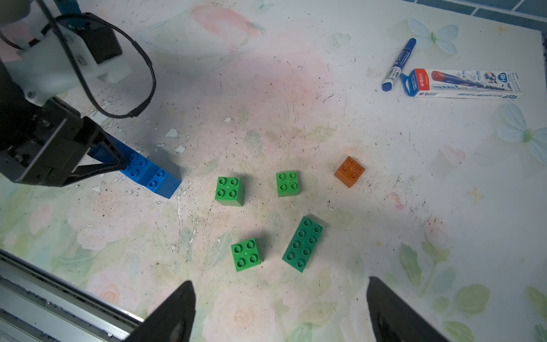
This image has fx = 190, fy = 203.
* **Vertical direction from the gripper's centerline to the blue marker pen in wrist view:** up
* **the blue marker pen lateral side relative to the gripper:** right
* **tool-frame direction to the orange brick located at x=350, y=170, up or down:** down
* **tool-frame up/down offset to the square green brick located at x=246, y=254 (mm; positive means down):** 103
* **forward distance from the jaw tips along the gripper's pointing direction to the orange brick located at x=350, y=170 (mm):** 201
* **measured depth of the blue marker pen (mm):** 347
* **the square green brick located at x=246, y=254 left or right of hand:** left
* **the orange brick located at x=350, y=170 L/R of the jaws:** right
